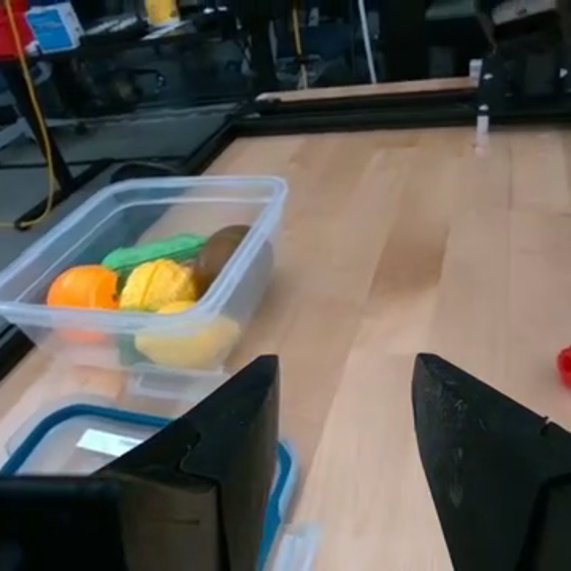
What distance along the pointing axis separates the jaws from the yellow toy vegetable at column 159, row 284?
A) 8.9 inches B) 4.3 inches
A
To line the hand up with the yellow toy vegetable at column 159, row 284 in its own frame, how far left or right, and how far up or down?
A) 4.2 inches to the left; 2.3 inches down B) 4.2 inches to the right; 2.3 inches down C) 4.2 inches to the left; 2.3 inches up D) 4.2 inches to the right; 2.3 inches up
A
